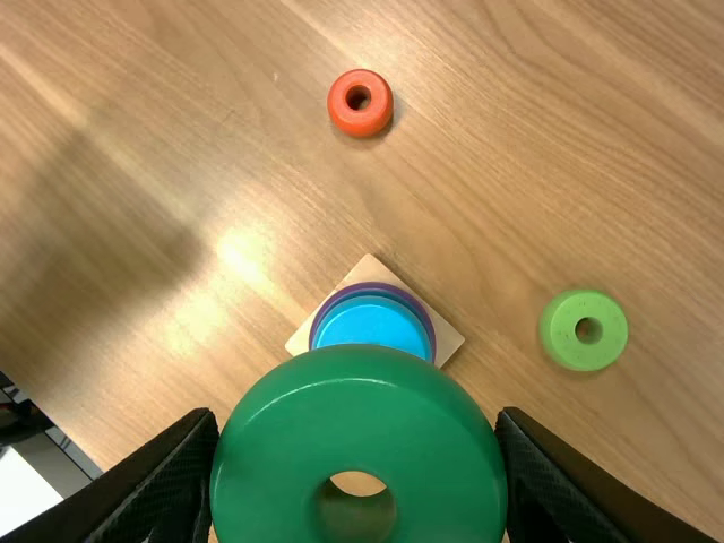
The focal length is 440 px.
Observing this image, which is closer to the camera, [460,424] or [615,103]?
[460,424]

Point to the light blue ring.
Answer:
[371, 326]

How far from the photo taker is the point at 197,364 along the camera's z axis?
31.1 cm

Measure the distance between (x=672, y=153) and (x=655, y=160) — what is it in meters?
0.01

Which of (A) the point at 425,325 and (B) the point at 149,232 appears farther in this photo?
(B) the point at 149,232

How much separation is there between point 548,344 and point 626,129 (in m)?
0.15

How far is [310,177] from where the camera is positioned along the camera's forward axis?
30.7 cm

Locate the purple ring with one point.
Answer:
(420, 312)

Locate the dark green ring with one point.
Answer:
(360, 419)

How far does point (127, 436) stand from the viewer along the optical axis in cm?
31.4

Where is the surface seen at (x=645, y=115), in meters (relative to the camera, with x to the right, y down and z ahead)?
(0.194, -0.105, 0.289)

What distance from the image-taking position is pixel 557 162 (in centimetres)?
29.4

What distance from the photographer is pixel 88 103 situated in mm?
320

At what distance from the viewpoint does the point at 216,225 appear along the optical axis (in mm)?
311

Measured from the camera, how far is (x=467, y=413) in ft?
0.26

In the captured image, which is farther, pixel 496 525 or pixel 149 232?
pixel 149 232

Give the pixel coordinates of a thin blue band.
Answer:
(364, 302)

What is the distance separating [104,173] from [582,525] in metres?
0.35

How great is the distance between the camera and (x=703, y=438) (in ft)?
0.94

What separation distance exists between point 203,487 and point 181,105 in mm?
295

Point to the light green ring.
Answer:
[584, 330]

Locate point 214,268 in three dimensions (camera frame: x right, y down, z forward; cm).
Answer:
(-9.9, -0.3, 31.1)
